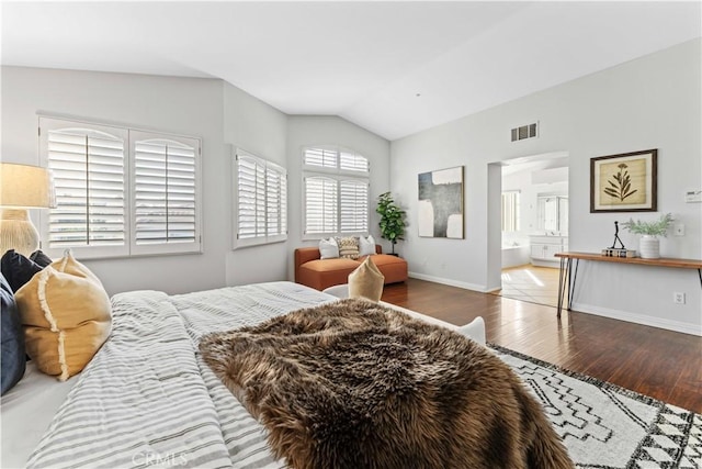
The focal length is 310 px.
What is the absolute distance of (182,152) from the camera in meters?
3.52

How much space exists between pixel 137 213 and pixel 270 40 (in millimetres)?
2255

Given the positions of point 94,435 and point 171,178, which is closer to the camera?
point 94,435

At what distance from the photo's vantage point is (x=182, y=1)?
2.37m

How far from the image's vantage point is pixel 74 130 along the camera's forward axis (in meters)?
2.96

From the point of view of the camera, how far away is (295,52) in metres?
3.32

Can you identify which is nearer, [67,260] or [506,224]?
[67,260]

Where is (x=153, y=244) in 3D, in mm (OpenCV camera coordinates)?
(-2152, 107, 3338)

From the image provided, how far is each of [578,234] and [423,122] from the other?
3109 mm

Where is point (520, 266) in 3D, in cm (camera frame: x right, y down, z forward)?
(423, 79, 766)

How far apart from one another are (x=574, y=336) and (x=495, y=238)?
2241 mm

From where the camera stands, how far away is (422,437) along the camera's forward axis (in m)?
0.77

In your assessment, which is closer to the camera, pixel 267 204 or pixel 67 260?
pixel 67 260

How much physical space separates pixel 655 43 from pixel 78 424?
5112 millimetres

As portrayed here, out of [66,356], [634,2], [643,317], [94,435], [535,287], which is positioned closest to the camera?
[94,435]

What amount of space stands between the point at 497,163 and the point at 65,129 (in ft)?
17.7

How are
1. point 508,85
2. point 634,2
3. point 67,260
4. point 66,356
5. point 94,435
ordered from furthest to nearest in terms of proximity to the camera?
1. point 508,85
2. point 634,2
3. point 67,260
4. point 66,356
5. point 94,435

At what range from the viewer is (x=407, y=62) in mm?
3887

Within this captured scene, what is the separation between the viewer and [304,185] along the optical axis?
18.4ft

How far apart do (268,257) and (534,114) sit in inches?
173

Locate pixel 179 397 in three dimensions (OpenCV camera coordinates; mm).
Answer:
(-502, 475, 898)

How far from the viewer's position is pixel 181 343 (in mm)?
1273

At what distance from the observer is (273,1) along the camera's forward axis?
251 cm
